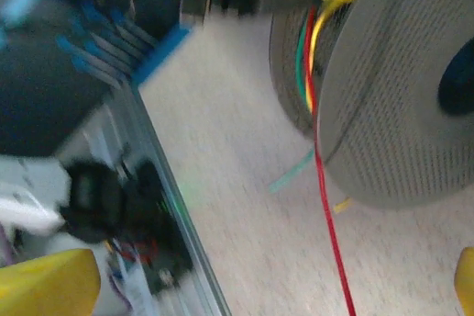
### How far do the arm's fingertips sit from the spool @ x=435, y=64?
around 130 millimeters

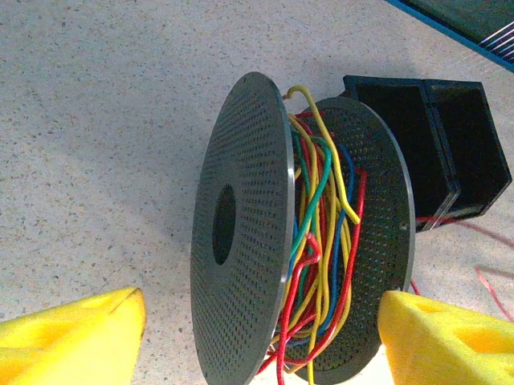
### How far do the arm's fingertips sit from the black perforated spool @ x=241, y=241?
around 79 millimeters

